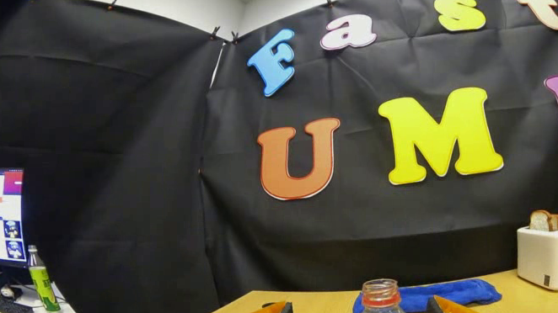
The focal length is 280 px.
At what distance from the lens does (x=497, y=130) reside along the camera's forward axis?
584mm

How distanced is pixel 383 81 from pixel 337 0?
63.9 cm

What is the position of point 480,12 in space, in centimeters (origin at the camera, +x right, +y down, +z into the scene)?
(68.0, -69.1, 68.5)

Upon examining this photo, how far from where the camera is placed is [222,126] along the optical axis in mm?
1072

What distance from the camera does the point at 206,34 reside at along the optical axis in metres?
1.316

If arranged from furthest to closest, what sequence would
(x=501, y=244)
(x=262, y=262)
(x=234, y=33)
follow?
(x=234, y=33) → (x=262, y=262) → (x=501, y=244)

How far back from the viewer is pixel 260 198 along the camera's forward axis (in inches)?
33.48

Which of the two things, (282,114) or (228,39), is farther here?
(228,39)

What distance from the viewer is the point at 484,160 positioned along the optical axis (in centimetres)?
58.5

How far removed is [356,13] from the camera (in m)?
0.976

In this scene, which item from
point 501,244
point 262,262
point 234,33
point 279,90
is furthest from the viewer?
point 234,33

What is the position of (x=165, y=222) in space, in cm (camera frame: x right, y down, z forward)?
(-42.0, 24.0, 88.2)

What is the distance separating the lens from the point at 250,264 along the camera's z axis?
0.848m

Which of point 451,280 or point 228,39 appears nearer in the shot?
point 451,280

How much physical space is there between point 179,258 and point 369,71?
97.1 centimetres

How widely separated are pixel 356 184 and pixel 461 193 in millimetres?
300

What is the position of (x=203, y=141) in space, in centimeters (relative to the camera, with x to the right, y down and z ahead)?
(-31.9, -7.6, 110.2)

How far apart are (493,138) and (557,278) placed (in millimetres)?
485

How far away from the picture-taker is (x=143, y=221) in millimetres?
834

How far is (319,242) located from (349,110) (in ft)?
1.515

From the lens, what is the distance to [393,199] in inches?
26.17

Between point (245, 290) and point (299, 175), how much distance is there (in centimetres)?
50.2

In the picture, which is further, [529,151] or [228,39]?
[228,39]
